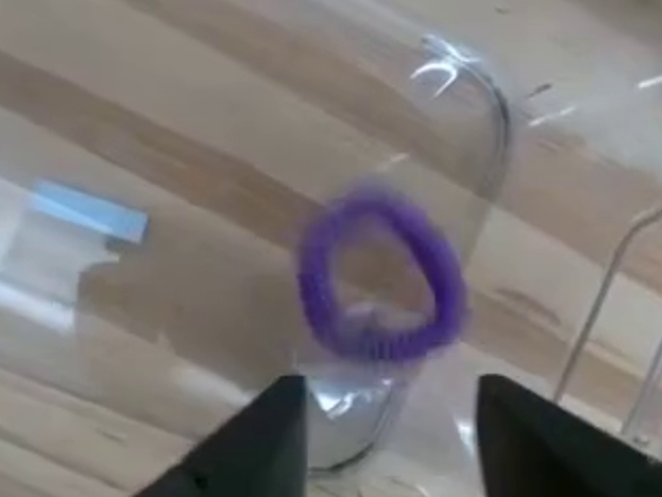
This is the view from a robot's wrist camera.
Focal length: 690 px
Is the purple spring keychain at 359,343 small enough across to fit a 3.3 cm opening? (Y/N) N.
Can you tell how far the purple spring keychain at 359,343 is from the camera (centimeters)? Number only. 22.6
